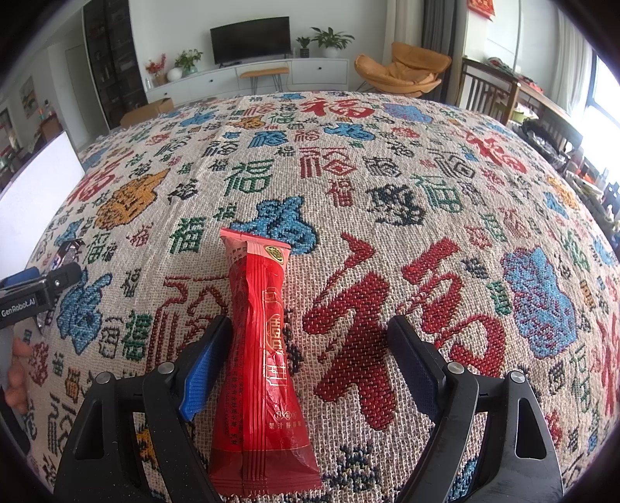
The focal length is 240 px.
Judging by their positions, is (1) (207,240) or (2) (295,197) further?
(2) (295,197)

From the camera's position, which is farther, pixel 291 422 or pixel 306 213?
pixel 306 213

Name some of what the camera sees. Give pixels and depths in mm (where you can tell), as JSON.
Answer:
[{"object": "white board", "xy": [35, 174]}, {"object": "red snack packet", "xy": [260, 368], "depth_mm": 78}]

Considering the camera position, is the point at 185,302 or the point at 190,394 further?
the point at 185,302

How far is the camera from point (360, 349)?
108 mm

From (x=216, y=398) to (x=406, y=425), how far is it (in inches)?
3.47

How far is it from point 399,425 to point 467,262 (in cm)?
11.2

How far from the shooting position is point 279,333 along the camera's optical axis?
0.092m

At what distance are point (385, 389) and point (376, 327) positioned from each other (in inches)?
1.29

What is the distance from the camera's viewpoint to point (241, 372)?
0.077 meters

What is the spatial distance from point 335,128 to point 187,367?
0.929ft

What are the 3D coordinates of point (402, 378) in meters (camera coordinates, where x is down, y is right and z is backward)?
(0.058, 0.046, -0.097)

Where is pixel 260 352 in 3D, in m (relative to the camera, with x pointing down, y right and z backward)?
(0.035, -0.017, -0.083)

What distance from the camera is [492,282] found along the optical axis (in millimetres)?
125

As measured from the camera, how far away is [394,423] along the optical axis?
0.274 ft

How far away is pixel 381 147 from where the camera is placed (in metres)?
0.230

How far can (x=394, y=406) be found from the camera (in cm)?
8.9

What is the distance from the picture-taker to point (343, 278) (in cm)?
13.3
